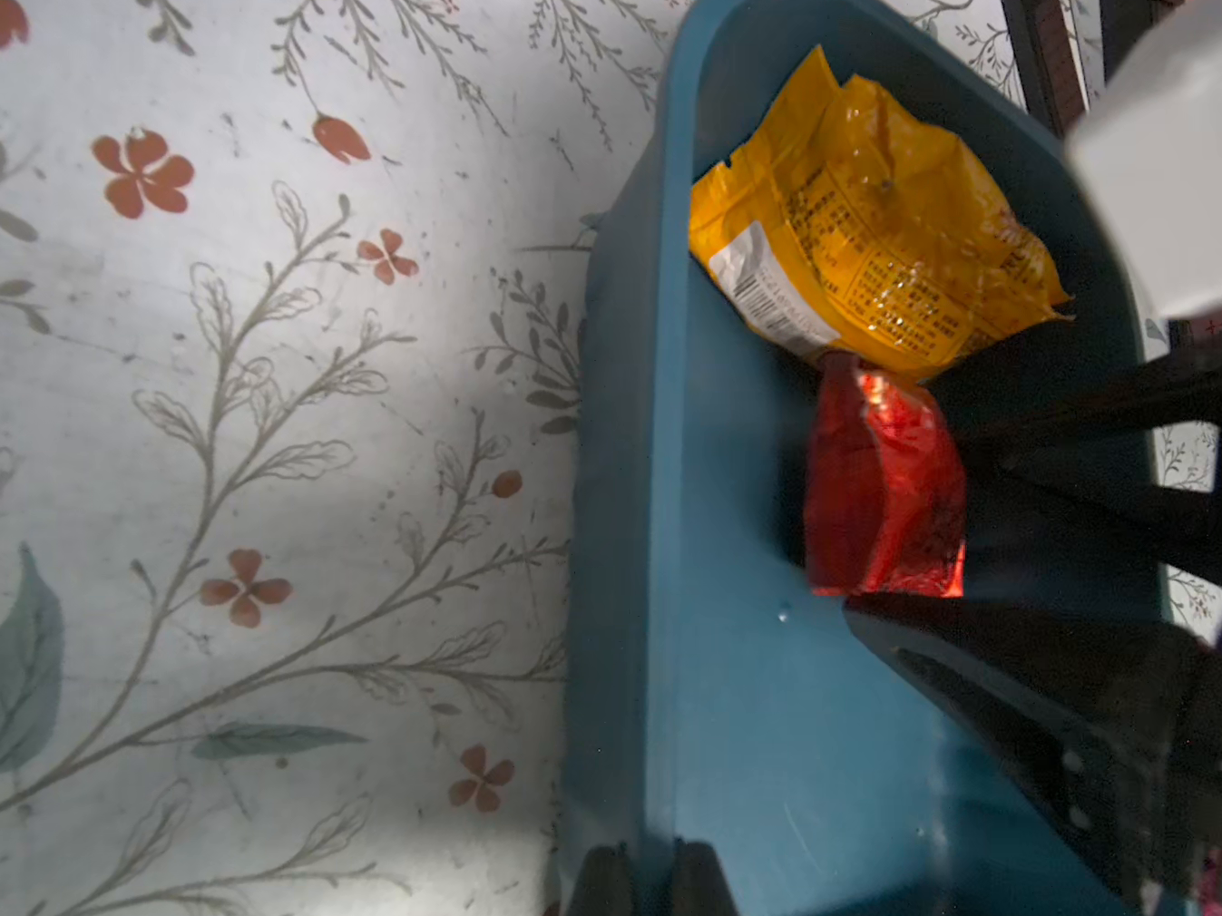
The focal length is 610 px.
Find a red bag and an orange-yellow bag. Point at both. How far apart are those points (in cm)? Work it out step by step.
Red bag: pixel (887, 487), depth: about 14.9 cm
Orange-yellow bag: pixel (863, 245), depth: about 15.2 cm
Offset across the image: about 5.7 cm
Depth offset = 15.2 - 14.9 = 0.3 cm
Straight-line distance = sqrt(offset across the image^2 + depth offset^2) = sqrt(5.7^2 + 0.3^2) = 5.7 cm
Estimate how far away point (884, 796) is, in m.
0.186
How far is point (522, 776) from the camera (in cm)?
14.1
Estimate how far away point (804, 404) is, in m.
0.189
